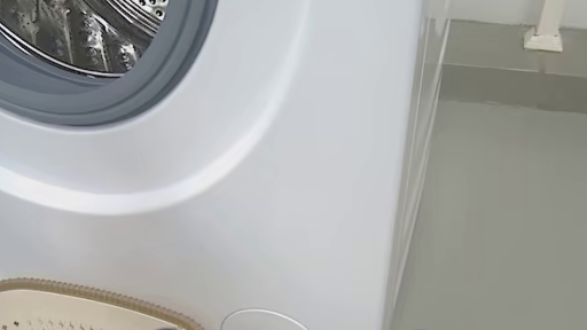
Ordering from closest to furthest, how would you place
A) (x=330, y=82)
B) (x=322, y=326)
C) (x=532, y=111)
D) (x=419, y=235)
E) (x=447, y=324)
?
(x=330, y=82)
(x=322, y=326)
(x=447, y=324)
(x=419, y=235)
(x=532, y=111)

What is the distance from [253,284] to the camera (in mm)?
508

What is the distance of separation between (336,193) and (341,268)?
0.07m

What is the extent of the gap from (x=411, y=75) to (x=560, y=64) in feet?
3.00

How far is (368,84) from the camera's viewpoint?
385mm

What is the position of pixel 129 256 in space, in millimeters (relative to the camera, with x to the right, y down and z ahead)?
(-159, 86, 534)

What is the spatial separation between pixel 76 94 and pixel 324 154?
21.5 centimetres

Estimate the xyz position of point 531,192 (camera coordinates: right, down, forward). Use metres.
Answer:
(0.373, 0.044, 0.919)

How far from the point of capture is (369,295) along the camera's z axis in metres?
0.47

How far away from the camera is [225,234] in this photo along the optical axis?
19.12 inches

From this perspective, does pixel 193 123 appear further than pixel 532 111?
No

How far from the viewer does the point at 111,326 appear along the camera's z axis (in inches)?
21.78

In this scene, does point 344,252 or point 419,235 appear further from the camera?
point 419,235

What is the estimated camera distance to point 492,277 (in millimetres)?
749

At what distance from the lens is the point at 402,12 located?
0.36 m

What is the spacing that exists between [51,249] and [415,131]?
374 mm

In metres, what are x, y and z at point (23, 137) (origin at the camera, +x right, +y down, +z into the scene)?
(-0.245, -0.024, 0.522)

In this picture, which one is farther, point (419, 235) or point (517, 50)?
point (517, 50)

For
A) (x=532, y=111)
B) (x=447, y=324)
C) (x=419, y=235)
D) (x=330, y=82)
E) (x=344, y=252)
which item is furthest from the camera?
(x=532, y=111)

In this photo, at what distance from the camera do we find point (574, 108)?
113.4 cm

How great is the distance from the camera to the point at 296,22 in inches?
15.48

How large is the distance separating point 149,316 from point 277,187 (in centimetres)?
19.6

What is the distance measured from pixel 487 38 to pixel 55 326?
1.05m
